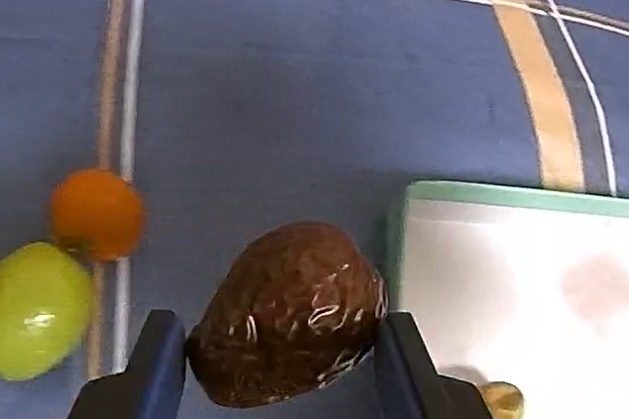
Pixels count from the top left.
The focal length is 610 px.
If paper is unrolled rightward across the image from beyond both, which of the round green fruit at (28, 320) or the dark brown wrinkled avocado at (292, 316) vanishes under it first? the round green fruit
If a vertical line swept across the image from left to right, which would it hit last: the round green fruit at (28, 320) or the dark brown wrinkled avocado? the dark brown wrinkled avocado
